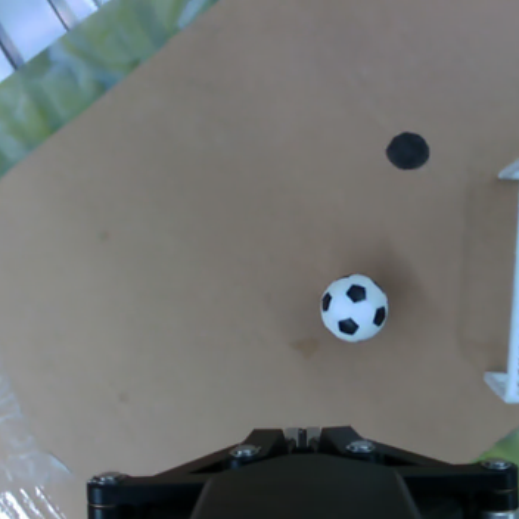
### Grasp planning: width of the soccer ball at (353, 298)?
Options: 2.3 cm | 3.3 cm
3.3 cm

